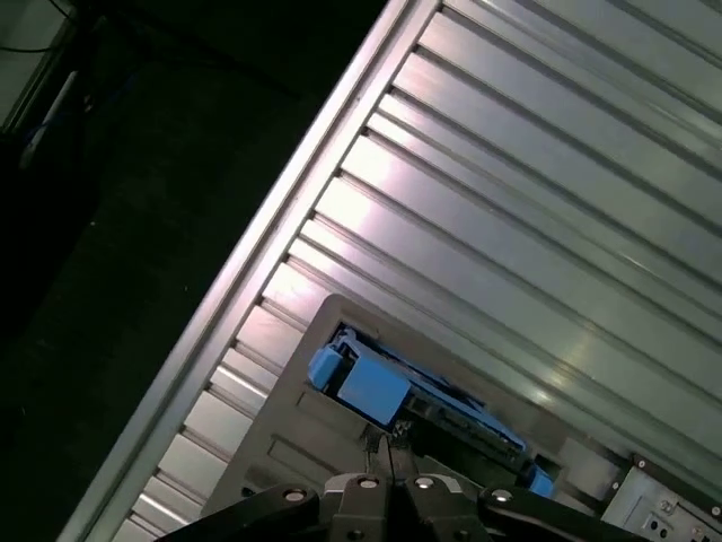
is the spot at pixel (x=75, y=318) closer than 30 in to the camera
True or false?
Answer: False
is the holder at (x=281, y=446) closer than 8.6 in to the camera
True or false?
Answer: False
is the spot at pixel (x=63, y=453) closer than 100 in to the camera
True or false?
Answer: True
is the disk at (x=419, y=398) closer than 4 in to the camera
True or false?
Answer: False
